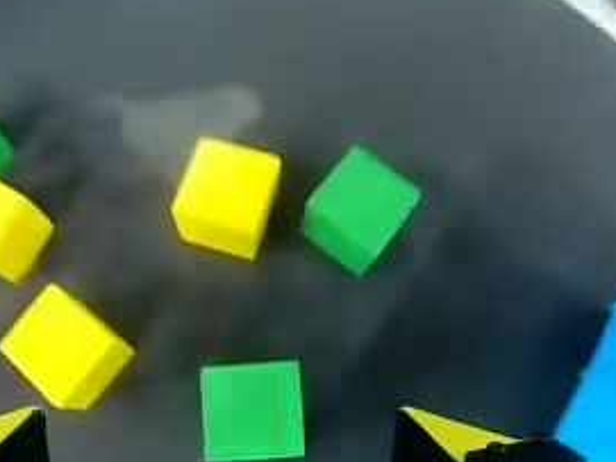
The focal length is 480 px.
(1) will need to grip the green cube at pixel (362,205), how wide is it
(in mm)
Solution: 30 millimetres.
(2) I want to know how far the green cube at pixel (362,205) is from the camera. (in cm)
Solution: 15.6 centimetres.
